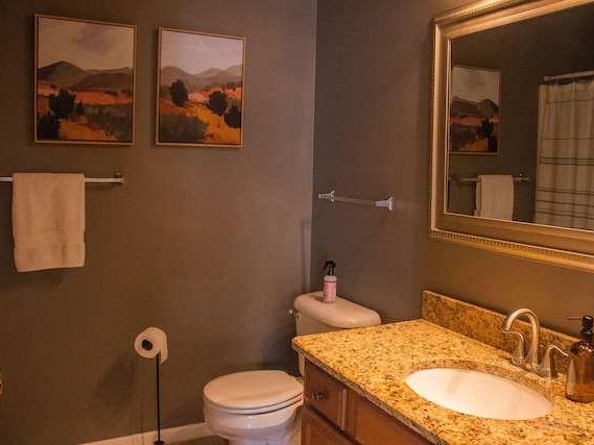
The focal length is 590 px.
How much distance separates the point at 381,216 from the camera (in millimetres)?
2426

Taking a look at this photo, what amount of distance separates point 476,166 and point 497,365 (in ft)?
2.14

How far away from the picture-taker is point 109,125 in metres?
2.57

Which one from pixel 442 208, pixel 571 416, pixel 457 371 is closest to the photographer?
pixel 571 416

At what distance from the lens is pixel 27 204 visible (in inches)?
94.8

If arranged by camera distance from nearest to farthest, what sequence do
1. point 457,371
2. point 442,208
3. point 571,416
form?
point 571,416 < point 457,371 < point 442,208

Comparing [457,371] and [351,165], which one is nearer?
[457,371]

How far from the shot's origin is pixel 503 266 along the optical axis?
72.2 inches

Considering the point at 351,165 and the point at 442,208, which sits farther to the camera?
the point at 351,165

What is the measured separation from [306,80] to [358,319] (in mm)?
1268

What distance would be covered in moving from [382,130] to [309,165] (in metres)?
0.67

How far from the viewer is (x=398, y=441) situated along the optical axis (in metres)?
1.42

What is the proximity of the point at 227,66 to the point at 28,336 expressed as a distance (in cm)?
150

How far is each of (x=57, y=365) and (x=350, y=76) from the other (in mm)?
1834

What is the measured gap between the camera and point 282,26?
288 centimetres

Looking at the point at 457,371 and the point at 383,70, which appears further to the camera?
the point at 383,70

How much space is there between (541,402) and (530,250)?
0.44m

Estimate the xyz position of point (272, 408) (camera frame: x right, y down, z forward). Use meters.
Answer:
(-0.10, 0.74, 2.34)

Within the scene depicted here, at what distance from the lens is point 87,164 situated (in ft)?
8.44

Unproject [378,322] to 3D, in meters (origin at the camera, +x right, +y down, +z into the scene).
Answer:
(0.34, 0.41, 2.41)

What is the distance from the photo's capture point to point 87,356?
2.65m

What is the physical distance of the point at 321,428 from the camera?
1764 mm

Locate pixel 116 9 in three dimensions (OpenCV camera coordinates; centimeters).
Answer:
(-79, -93, 256)
